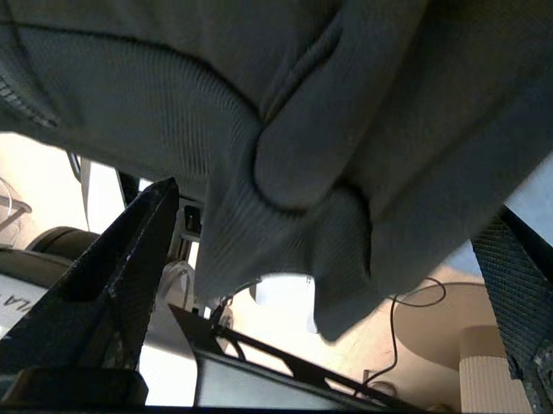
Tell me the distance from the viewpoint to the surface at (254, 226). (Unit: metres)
roughly 0.11 metres
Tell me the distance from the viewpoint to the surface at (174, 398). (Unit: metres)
roughly 0.32 metres
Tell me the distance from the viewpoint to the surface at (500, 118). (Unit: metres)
roughly 0.09 metres
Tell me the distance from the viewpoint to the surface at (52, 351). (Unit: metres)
roughly 0.06 metres
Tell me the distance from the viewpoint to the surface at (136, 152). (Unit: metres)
roughly 0.18 metres
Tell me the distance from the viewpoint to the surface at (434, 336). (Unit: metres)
roughly 1.01 metres
